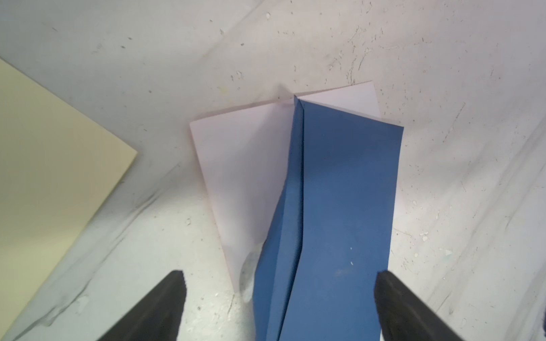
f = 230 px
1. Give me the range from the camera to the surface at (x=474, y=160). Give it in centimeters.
24.6 centimeters
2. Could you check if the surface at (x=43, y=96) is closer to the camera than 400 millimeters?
Yes
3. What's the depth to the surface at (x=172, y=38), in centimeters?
16.5 centimeters
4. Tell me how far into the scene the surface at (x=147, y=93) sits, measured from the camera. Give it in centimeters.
16.2 centimeters
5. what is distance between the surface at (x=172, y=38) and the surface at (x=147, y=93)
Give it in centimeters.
4.3 centimeters
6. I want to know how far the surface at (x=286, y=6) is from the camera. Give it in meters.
0.186 meters
